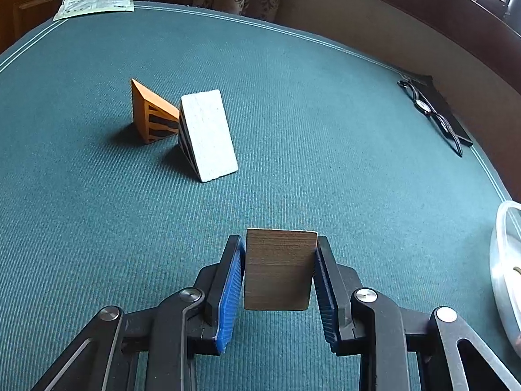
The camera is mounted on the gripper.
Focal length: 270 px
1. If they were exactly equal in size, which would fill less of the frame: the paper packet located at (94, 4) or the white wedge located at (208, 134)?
the paper packet
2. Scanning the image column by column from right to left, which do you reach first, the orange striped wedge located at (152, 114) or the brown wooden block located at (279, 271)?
the brown wooden block
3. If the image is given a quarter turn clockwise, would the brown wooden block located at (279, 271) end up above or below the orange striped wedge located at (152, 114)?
below
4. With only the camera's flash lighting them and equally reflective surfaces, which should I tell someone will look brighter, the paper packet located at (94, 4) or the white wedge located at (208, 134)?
the white wedge
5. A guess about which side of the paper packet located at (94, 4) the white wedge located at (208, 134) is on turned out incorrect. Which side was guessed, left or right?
left
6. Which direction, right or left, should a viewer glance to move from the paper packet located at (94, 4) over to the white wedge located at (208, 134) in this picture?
right
